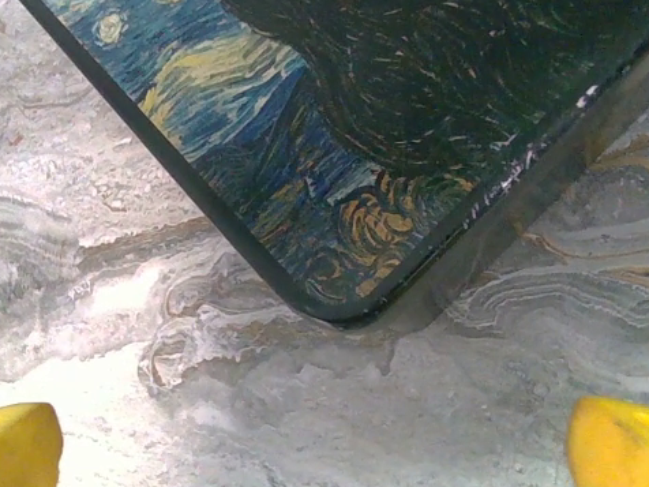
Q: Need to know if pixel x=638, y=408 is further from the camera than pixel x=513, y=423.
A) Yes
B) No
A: B)
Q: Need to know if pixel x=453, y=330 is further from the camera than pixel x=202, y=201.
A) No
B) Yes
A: B)
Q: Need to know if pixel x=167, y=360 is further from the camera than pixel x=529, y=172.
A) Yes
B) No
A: A)
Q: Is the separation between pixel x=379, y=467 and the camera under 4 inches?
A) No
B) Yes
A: A)
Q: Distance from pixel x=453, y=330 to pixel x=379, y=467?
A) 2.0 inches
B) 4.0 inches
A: A)
